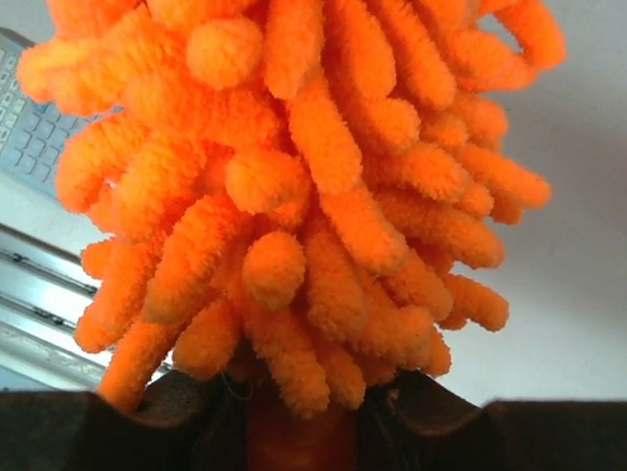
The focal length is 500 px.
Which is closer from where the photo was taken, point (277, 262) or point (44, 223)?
point (277, 262)

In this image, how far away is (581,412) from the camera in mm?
34

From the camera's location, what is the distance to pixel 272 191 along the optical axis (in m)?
0.08

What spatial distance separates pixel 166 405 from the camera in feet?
0.25

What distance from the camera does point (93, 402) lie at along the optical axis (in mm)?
36

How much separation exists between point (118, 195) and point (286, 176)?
2.7 cm

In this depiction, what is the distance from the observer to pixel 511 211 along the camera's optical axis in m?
0.11

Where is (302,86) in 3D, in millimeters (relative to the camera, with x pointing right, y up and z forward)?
(-2, 23, 80)

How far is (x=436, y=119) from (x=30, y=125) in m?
0.32

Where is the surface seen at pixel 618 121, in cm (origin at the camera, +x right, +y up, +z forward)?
(20.7, 7.7, 33.8)

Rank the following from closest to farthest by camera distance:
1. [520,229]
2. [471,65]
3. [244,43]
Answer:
1. [244,43]
2. [471,65]
3. [520,229]

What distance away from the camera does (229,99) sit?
3.10 inches

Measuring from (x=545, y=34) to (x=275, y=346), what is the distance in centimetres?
8.3

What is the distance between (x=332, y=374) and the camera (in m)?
0.09

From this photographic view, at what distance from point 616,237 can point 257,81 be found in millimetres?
338

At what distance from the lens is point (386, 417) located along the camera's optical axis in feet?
0.22

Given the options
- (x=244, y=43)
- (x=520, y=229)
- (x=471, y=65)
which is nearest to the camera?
(x=244, y=43)

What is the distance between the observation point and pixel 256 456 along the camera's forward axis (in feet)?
0.33

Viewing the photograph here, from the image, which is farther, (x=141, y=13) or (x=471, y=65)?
(x=471, y=65)

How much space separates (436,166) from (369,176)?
0.039ft

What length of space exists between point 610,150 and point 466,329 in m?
0.15

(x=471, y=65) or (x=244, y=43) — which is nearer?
(x=244, y=43)

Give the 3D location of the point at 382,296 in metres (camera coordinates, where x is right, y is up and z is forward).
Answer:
(0.013, -0.011, 0.090)
